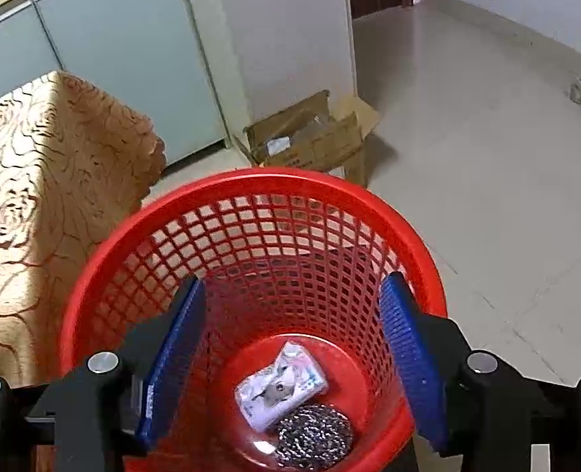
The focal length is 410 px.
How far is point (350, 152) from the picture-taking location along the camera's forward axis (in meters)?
1.005

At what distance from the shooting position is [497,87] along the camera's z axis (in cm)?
136.7

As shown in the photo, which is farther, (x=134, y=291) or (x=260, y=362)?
(x=260, y=362)

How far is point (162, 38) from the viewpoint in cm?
98.4

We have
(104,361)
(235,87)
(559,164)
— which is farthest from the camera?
(559,164)

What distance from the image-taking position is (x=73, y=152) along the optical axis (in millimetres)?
404

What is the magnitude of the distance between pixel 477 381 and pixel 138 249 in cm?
23.0

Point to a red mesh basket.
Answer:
[111, 279]

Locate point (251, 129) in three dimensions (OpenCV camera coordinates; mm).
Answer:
(-97, -264, 1000)

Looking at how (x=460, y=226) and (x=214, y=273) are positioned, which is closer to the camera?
(x=214, y=273)

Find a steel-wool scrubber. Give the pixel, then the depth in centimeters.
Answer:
[314,435], 28.4 centimeters

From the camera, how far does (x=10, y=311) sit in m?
0.215

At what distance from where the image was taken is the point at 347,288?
300mm

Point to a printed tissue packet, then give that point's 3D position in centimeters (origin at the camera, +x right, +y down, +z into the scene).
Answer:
(281,384), at (-0.7, 11.9, 31.3)

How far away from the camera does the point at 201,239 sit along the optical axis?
28.7cm

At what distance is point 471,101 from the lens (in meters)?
1.332

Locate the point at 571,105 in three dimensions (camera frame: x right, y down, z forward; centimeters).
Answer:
(107.5, -46.1, 124.0)

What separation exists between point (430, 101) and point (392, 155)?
0.334 m

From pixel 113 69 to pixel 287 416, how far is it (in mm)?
1003

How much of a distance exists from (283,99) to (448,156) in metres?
0.547
